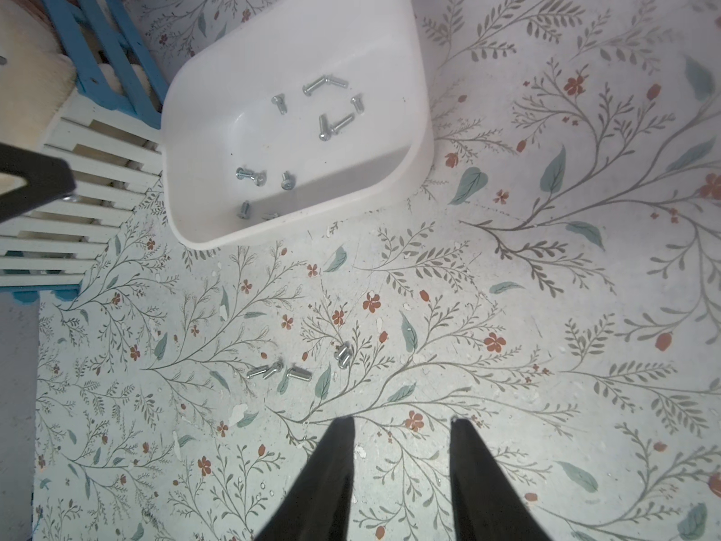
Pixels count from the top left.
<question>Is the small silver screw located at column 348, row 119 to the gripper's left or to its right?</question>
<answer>Left.</answer>
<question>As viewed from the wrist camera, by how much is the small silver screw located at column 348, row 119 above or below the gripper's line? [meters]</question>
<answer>0.075m up.</answer>
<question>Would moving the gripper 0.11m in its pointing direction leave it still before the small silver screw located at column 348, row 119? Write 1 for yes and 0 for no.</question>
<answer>1</answer>
